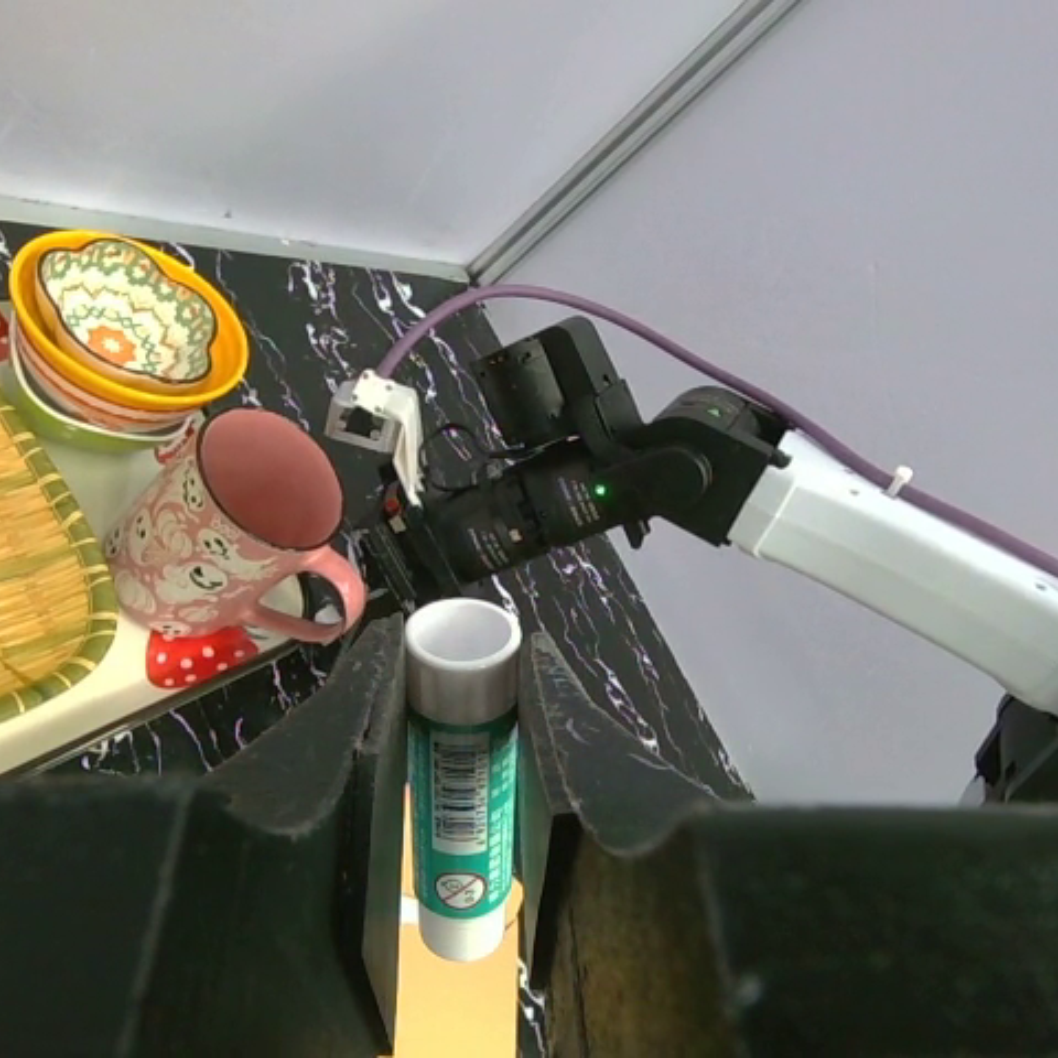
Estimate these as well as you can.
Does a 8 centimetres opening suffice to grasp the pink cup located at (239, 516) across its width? No.
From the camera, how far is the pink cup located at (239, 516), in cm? ~42.4 centimetres.
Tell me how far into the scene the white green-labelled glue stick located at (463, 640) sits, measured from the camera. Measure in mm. ~142 millimetres.
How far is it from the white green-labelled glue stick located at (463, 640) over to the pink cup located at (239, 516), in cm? ~30.6 centimetres.
